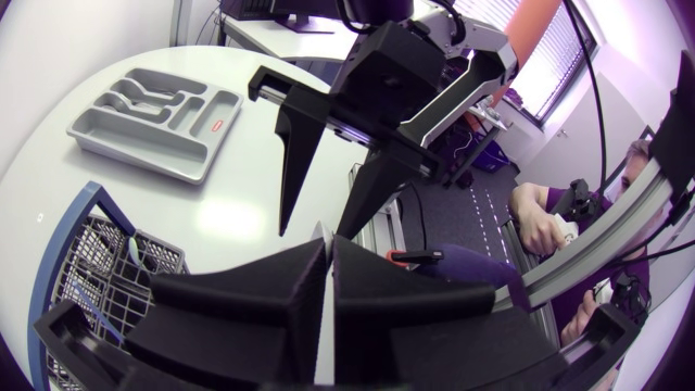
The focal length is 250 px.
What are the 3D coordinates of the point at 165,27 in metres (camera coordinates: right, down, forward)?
(-0.825, -0.719, 0.802)

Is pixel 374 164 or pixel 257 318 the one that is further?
pixel 374 164

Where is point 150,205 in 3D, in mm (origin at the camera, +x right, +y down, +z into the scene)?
(-311, 47, 322)

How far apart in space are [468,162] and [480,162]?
2.499 feet

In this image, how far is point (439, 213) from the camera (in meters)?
1.69

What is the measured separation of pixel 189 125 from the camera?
412mm

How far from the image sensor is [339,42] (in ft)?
4.12

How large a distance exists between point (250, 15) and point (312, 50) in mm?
456

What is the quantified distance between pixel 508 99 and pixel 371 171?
3.13m

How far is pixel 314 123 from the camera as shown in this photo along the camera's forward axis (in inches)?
5.77

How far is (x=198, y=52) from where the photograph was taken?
0.69m

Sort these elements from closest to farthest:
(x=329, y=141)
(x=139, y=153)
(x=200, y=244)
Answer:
(x=200, y=244)
(x=139, y=153)
(x=329, y=141)

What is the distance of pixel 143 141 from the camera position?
38.4 centimetres

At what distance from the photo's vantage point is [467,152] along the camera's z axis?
6.447 ft

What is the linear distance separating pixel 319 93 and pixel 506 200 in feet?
9.49

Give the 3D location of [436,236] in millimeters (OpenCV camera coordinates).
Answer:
(660, 394, 1523)

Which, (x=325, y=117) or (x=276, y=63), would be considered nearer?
(x=325, y=117)

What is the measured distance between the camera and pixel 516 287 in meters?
0.14

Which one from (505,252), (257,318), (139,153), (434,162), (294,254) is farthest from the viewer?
(505,252)

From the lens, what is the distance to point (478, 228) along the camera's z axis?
1.75m

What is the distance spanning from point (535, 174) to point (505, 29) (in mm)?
2060

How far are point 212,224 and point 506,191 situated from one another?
303.6 centimetres
